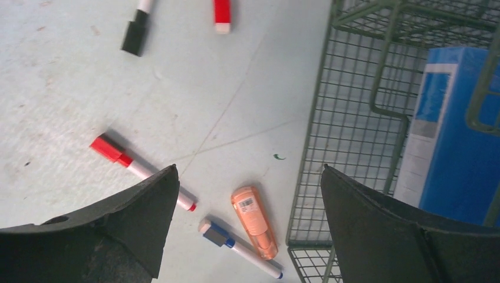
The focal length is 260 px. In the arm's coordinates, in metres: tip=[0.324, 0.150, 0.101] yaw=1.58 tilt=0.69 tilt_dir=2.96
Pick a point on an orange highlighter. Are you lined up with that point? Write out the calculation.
Orange highlighter: at (245, 197)
Where the gripper would land, going straight down: (234, 138)
Offset right in the image ≈ 0.009 m
Offset up in the image ≈ -0.054 m
Image right, in the arm's axes = (cos(yaw), sin(yaw)) = (cos(1.58), sin(1.58)) = (-0.009, 1.000)
Image up, in the arm's axes = (-sin(yaw), cos(yaw)) = (-1.000, -0.009)
Move = offset right × image right + offset up × image up = 0.009 × (-0.009, 1.000) + (-0.054) × (-1.000, -0.009) = (0.054, 0.009) m
Goal = tip + move = (0.324, 0.150) + (0.054, 0.009) = (0.378, 0.159) m
Distance to move = √(0.054² + 0.009²) = 0.055 m
Lined up (within 0.02 m)? 0.055 ≥ 0.02, so no
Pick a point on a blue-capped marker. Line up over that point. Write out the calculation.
Blue-capped marker: at (216, 234)
Where the gripper would land, going straight down: (234, 138)
Offset right in the image ≈ -0.020 m
Offset up in the image ≈ -0.092 m
Image right, in the arm's axes = (cos(yaw), sin(yaw)) = (cos(1.58), sin(1.58)) = (-0.009, 1.000)
Image up, in the arm's axes = (-sin(yaw), cos(yaw)) = (-1.000, -0.009)
Move = offset right × image right + offset up × image up = -0.020 × (-0.009, 1.000) + (-0.092) × (-1.000, -0.009) = (0.092, -0.019) m
Goal = tip + move = (0.324, 0.150) + (0.092, -0.019) = (0.416, 0.131) m
Distance to move = √(0.092² + (-0.019)²) = 0.094 m
Lined up before the move (within 0.02 m)? 0.094 ≥ 0.02, so no
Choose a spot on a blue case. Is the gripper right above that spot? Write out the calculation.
Blue case: at (448, 179)
Where the gripper would land, going straight down: (234, 138)
Offset right in the image ≈ 0.110 m
Offset up in the image ≈ -0.002 m
Image right, in the arm's axes = (cos(yaw), sin(yaw)) = (cos(1.58), sin(1.58)) = (-0.009, 1.000)
Image up, in the arm's axes = (-sin(yaw), cos(yaw)) = (-1.000, -0.009)
Move = offset right × image right + offset up × image up = 0.110 × (-0.009, 1.000) + (-0.002) × (-1.000, -0.009) = (0.001, 0.110) m
Goal = tip + move = (0.324, 0.150) + (0.001, 0.110) = (0.325, 0.260) m
Distance to move = √(0.001² + 0.110²) = 0.110 m
Lined up (within 0.02 m)? 0.110 ≥ 0.02, so no
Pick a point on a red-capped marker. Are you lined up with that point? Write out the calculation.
Red-capped marker: at (105, 145)
Where the gripper would land, going straight down: (234, 138)
Offset right in the image ≈ -0.107 m
Offset up in the image ≈ 0.000 m
Image right, in the arm's axes = (cos(yaw), sin(yaw)) = (cos(1.58), sin(1.58)) = (-0.009, 1.000)
Image up, in the arm's axes = (-sin(yaw), cos(yaw)) = (-1.000, -0.009)
Move = offset right × image right + offset up × image up = -0.107 × (-0.009, 1.000) + 0.000 × (-1.000, -0.009) = (0.001, -0.107) m
Goal = tip + move = (0.324, 0.150) + (0.001, -0.107) = (0.325, 0.043) m
Distance to move = √(0.001² + (-0.107)²) = 0.107 m
Lined up (within 0.02 m)? 0.107 ≥ 0.02, so no
